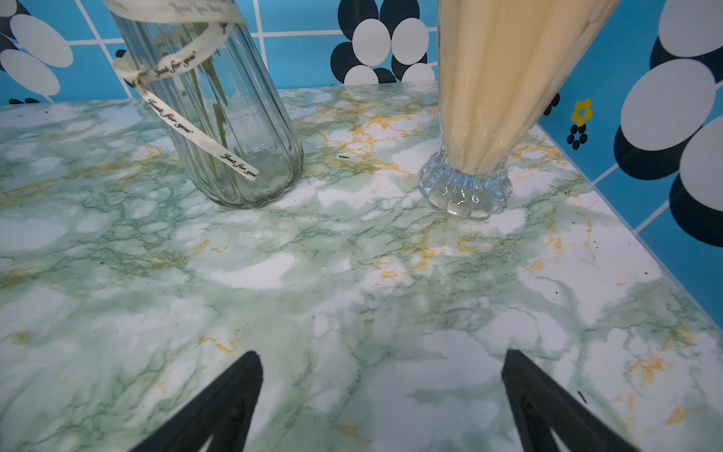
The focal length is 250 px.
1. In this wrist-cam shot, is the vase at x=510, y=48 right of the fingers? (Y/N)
Y.
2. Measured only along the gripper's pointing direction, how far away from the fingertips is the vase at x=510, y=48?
Approximately 11 cm.
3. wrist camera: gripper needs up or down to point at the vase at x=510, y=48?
Up.
